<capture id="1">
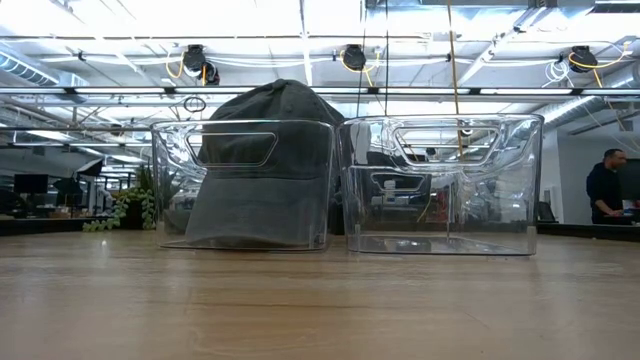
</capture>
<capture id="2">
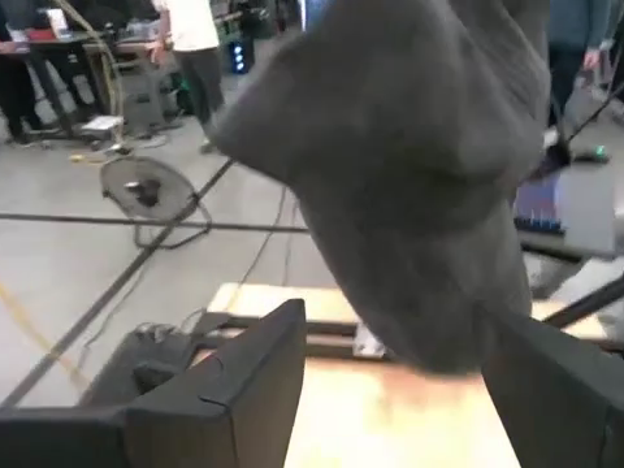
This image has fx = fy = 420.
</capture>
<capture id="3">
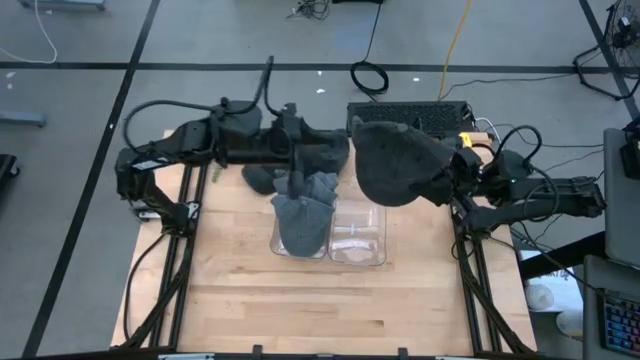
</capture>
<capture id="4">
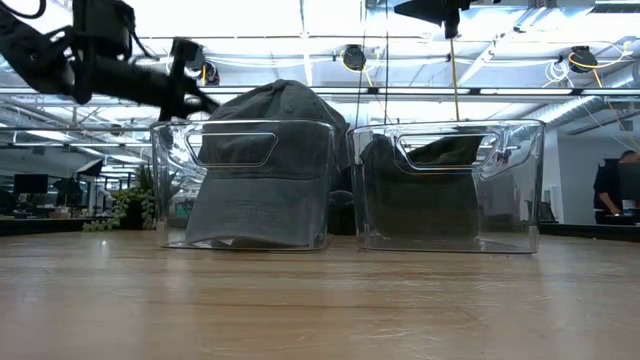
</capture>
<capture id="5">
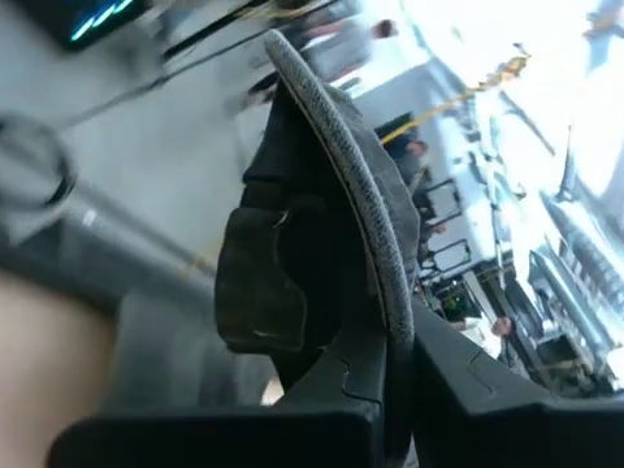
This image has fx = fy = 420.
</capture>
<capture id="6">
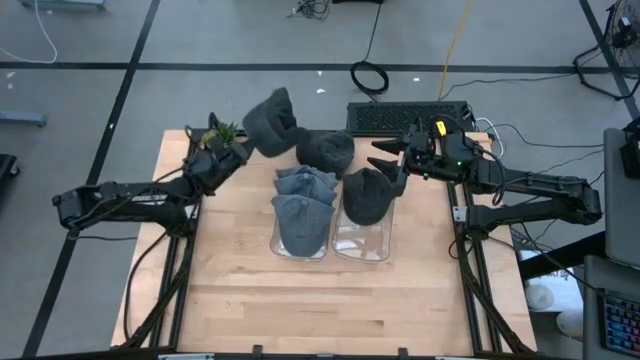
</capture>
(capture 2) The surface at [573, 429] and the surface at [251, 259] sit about 2.49 metres from each other.
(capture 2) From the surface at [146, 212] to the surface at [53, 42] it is 2.25 metres.
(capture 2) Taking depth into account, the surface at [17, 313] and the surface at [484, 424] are 2.38 metres apart.
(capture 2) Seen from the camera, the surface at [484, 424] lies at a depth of 0.59 metres.
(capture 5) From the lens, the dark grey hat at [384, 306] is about 0.08 metres away.
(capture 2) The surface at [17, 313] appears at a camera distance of 2.22 metres.
